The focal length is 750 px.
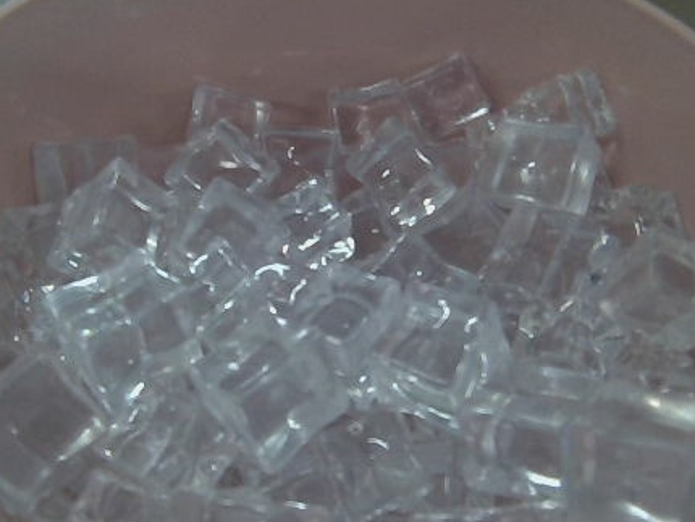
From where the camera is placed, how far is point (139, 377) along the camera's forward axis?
0.154 m

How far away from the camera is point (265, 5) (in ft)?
0.756

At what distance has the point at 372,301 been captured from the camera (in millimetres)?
177

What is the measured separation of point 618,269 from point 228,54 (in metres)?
0.131

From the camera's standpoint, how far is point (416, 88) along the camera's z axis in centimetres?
23.8

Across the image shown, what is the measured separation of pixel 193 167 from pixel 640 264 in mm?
120

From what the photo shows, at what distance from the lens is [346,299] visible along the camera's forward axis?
17.7cm

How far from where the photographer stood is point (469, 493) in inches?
6.10

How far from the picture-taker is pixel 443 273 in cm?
20.1

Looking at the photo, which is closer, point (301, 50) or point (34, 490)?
point (34, 490)

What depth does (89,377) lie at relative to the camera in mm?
148

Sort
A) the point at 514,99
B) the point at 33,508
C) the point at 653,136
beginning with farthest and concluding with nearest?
the point at 514,99
the point at 653,136
the point at 33,508

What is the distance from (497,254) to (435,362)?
1.78 inches

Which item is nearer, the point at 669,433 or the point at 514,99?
the point at 669,433

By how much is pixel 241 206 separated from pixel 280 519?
0.299 feet

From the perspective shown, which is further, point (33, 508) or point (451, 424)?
point (451, 424)

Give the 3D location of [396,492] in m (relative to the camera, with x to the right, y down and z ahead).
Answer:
(0.010, 0.047, 0.152)

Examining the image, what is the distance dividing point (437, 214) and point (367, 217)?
0.020m

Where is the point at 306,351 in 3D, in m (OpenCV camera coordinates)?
(-0.009, 0.020, 0.164)

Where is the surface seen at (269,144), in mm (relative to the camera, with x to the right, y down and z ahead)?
(-24, -36, 234)

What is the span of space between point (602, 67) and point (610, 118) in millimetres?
14

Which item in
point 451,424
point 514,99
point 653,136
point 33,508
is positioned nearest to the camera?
point 33,508

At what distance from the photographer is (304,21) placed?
0.235m
